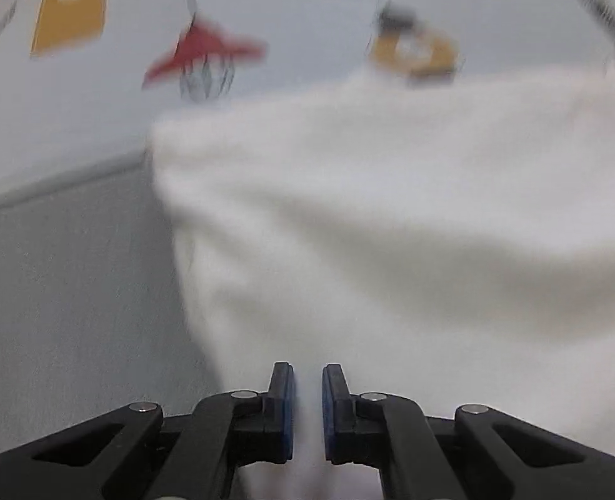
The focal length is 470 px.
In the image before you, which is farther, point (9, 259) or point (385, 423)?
point (9, 259)

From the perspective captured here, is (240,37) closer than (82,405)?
No

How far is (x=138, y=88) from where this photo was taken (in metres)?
0.259

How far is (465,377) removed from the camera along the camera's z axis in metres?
0.172

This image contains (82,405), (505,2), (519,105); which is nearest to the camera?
(82,405)

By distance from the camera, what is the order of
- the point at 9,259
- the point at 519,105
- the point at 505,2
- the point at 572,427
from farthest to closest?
the point at 505,2
the point at 519,105
the point at 9,259
the point at 572,427

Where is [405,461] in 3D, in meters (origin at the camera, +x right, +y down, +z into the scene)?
(0.017, 0.037, 0.074)

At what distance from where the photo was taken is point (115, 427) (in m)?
0.084

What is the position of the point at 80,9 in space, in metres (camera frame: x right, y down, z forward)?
(-0.176, -0.188, 0.297)

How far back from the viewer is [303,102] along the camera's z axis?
0.218 metres

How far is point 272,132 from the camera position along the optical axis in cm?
20.6

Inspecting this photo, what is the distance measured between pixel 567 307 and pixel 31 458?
0.655 feet

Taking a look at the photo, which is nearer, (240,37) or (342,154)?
(342,154)

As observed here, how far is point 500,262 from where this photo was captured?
182 mm

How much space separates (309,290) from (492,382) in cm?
8.2

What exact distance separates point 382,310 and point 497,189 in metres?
0.085

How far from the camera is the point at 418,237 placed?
0.601ft

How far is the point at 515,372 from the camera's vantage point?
0.566 ft

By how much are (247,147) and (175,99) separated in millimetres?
86

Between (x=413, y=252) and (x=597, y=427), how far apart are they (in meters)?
0.112

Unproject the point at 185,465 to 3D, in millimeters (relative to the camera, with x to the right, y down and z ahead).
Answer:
(-20, 36, 70)

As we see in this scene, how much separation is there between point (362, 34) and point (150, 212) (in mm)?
178

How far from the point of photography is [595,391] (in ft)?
0.547
